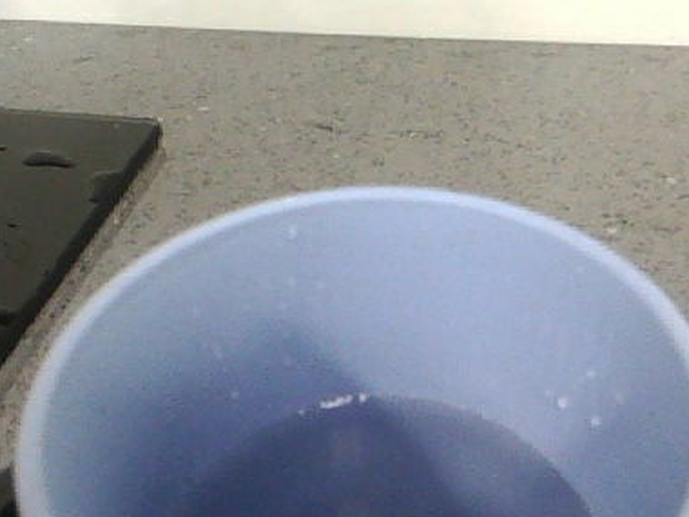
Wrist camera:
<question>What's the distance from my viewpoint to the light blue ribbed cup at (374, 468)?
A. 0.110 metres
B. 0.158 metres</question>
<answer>B</answer>
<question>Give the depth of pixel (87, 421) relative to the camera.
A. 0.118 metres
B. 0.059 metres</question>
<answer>A</answer>
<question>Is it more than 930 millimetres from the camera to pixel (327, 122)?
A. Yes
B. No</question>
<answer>B</answer>
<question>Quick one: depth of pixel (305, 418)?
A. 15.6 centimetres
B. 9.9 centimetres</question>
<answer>A</answer>
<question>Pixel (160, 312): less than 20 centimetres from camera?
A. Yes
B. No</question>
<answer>A</answer>
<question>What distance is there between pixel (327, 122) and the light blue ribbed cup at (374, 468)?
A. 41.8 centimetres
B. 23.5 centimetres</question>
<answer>B</answer>
